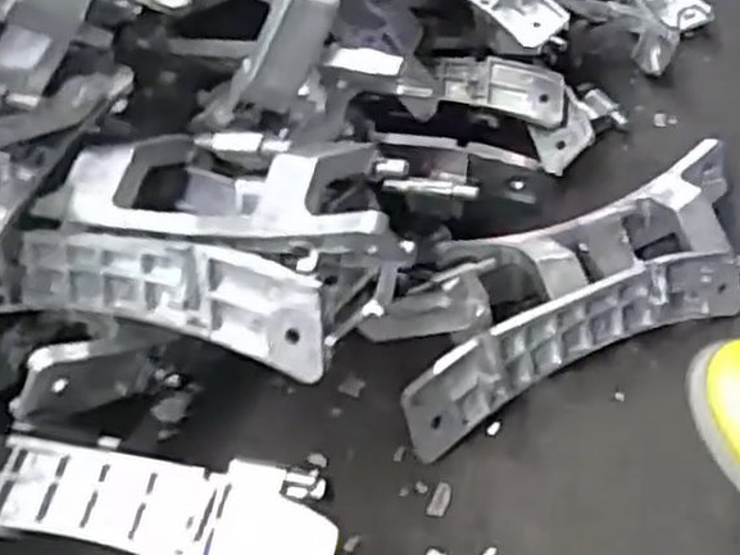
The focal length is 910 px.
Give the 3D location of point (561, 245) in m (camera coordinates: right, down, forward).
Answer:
(0.082, -0.013, 0.383)

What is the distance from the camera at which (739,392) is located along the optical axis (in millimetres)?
223

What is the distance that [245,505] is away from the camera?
0.299 m

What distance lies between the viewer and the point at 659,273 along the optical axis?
35.9cm

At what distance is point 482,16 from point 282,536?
10.17 inches

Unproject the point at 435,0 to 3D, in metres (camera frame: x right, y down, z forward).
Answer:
(0.036, -0.153, 0.493)

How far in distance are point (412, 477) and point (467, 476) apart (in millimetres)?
20

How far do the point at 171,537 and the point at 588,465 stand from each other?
5.63 inches

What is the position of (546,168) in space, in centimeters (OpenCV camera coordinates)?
(8.9, -5.4, 44.7)

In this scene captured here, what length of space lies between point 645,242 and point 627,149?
79mm

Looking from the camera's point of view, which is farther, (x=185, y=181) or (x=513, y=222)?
(x=513, y=222)

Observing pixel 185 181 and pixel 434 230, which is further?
pixel 434 230

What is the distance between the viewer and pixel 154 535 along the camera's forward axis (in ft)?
0.985

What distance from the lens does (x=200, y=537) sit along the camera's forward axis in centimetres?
29.7

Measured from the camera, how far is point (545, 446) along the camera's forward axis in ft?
1.137

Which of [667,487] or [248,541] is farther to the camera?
[667,487]

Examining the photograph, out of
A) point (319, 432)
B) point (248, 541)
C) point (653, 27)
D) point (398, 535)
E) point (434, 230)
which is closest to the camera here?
point (248, 541)

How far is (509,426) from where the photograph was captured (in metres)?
0.355

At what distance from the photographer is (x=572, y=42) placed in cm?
52.4

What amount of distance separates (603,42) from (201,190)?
0.288 metres

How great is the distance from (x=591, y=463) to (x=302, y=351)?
0.124 metres

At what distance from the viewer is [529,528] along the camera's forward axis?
0.326m

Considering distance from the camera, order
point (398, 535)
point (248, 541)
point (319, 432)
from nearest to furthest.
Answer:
point (248, 541), point (398, 535), point (319, 432)
